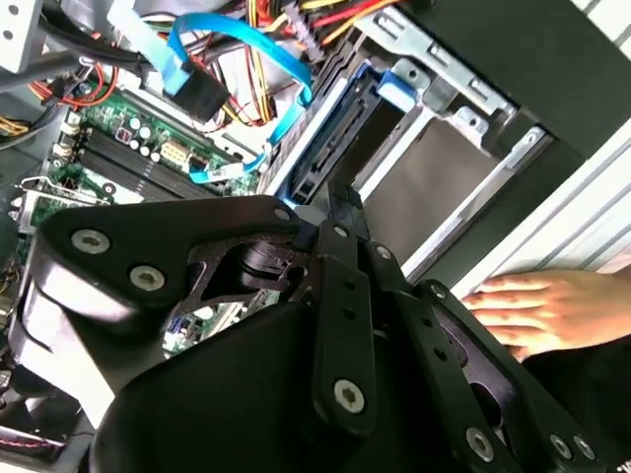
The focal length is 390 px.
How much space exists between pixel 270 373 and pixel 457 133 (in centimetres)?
23.3

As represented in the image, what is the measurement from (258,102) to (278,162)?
0.053 m

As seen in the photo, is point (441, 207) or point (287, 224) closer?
point (287, 224)

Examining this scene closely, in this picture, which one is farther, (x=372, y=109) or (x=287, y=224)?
(x=372, y=109)

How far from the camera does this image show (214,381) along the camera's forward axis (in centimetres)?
6.4

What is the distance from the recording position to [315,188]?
193 millimetres

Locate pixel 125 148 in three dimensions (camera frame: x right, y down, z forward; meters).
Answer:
(-0.151, -0.069, 0.311)

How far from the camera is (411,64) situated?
0.522 ft

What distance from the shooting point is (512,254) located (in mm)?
404

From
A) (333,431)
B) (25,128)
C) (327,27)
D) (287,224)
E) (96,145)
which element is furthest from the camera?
(96,145)

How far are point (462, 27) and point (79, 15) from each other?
0.223m

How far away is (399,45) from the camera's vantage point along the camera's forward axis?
0.147 metres

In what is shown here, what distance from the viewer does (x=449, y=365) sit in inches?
3.30

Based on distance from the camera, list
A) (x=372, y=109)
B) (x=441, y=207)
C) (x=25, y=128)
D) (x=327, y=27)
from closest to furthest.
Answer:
(x=327, y=27) → (x=372, y=109) → (x=441, y=207) → (x=25, y=128)

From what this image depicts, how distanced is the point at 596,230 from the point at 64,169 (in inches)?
19.79

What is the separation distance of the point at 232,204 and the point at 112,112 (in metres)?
0.255

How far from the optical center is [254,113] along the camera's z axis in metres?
0.314

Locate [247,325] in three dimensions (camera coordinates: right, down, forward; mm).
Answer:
(-13, 18, 79)

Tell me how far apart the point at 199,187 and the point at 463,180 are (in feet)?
0.696

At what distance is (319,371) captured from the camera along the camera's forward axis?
6.7 centimetres

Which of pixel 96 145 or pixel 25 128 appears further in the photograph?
pixel 96 145

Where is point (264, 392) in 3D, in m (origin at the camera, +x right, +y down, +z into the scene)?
(-0.009, 0.027, 0.067)

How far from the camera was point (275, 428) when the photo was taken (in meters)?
0.062
